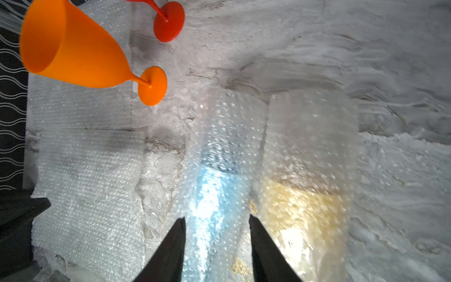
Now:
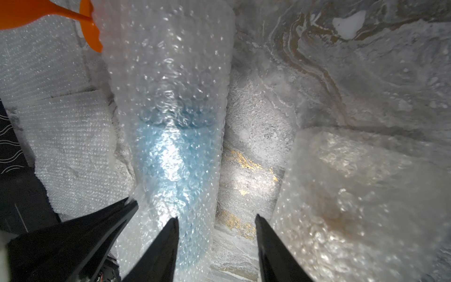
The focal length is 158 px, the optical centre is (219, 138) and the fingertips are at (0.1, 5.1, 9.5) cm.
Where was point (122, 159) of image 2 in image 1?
[139, 193]
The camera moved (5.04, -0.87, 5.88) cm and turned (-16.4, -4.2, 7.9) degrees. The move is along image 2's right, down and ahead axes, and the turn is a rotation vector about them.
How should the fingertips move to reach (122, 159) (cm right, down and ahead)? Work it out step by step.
In image 1: (139, 193)
Lens distortion: small
With the camera's turn undone = (139, 193) rotated by (16.4, 4.2, -7.9) degrees = (162, 153)
Parallax in x = 162 - 122 = 40 px
Pixels from centre = 162 - 219 = -57 px
Depth = (focal length * move right - pixels from centre * move ahead) / parallax = (158 * 5.04 - (-57) * 5.88) / 40 = (796.32 - (-335.16)) / 40 = 1131.48 / 40 = 28.3 cm
Right of the camera ≈ -17.3 cm
Down from the camera ≈ 3.5 cm
Offset = (right, down, depth) - fingertips = (-17.3, 3.5, 28.3) - (0.1, 5.1, 9.5) = (-17.4, -1.6, 18.8) cm
If I closed now, would that point be between the fingertips? no
